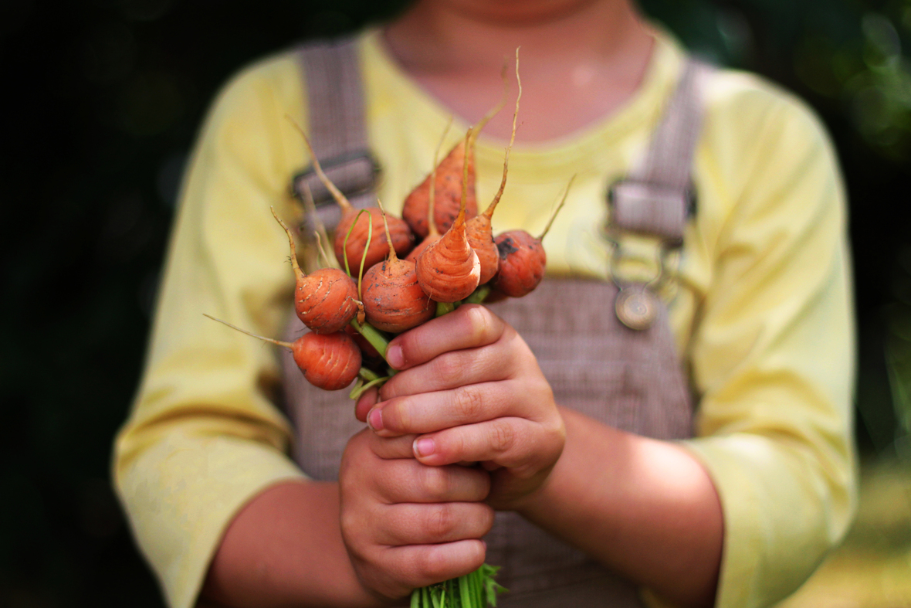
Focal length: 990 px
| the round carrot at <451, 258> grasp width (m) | 0.019 |
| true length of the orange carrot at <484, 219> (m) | 0.078 |
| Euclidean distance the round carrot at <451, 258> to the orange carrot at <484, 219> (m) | 0.027 |
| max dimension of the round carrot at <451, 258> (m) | 0.054 |
